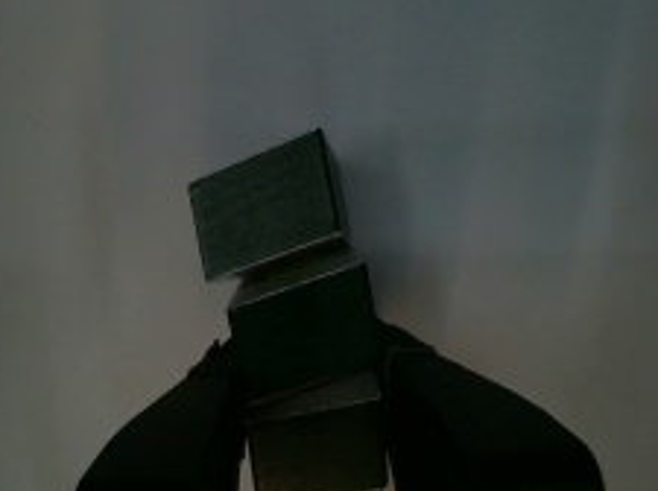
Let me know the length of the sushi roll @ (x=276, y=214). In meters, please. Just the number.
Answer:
0.03
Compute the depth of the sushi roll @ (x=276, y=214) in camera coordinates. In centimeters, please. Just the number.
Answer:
11
